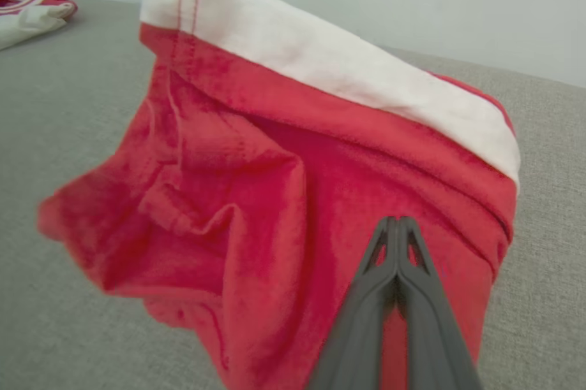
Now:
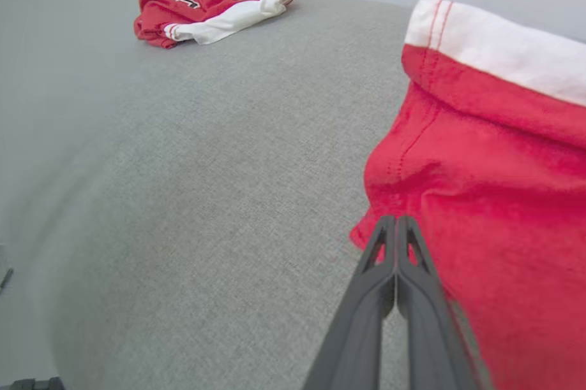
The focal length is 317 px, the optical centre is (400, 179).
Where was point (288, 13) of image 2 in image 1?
[68, 28]
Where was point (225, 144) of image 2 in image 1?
out of view
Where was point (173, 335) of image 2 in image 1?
out of view
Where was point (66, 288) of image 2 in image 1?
out of view
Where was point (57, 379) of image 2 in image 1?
out of view
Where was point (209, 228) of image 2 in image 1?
out of view
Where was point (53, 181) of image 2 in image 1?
out of view
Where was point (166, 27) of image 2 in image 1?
out of view
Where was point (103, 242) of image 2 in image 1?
out of view
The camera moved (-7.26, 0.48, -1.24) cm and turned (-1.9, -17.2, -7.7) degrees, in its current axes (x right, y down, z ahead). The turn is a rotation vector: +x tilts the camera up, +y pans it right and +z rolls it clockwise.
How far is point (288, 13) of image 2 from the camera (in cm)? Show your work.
Match in image 1: (68, 28)
Lens distortion: too large to triangulate
Depth ≈ 40.2 cm
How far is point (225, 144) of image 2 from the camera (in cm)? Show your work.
Match in image 1: out of view, so can't triangulate
Depth ≈ 24.0 cm
